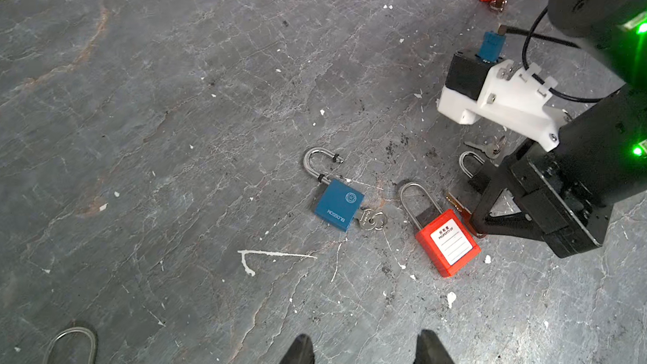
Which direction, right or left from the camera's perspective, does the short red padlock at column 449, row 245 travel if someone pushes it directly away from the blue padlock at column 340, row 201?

Right

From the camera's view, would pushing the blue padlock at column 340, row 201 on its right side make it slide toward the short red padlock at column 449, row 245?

No

